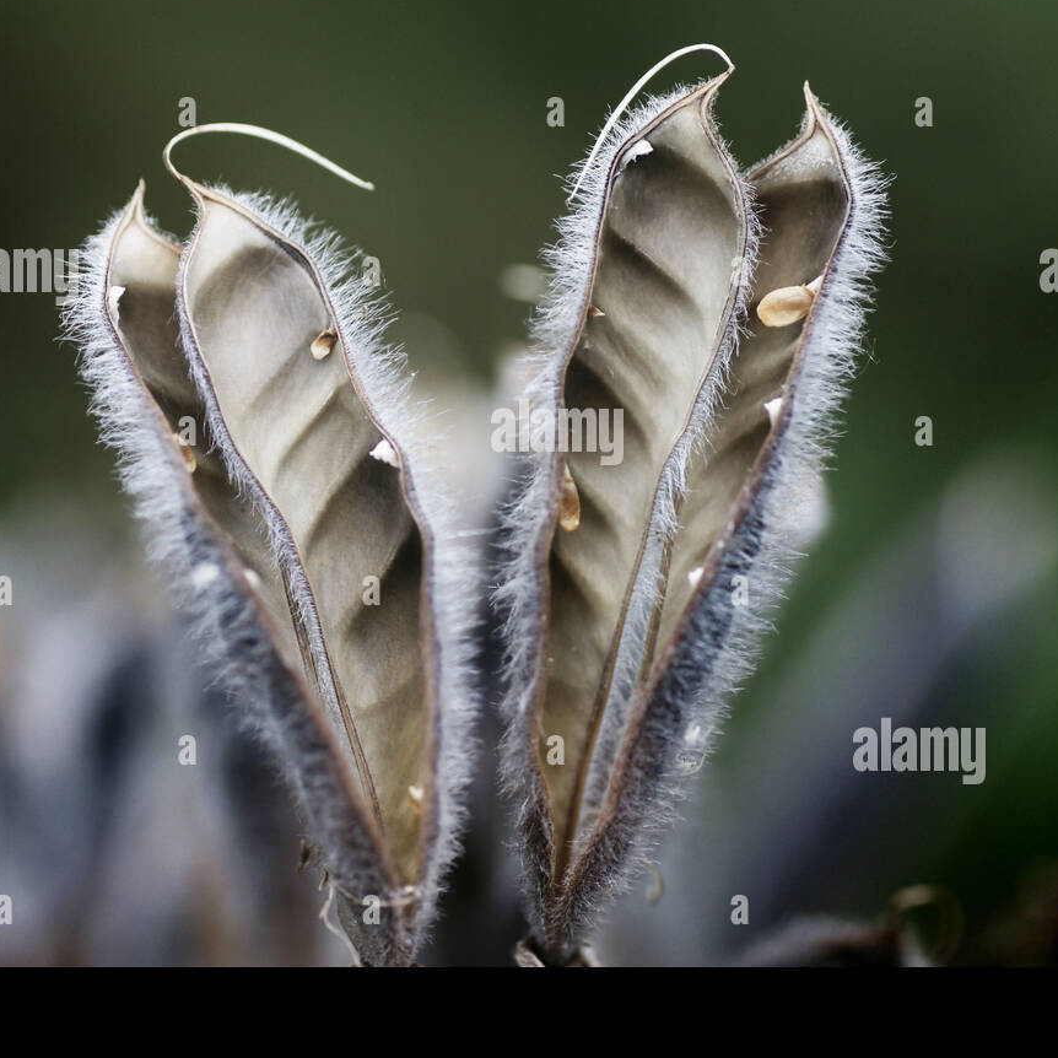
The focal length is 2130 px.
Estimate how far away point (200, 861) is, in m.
0.104
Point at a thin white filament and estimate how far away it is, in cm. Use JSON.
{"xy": [269, 138], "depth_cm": 9.4}
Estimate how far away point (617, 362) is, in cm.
8.7
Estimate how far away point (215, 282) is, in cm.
8.6
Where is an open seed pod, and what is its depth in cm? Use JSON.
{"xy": [674, 481], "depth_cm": 8.4}
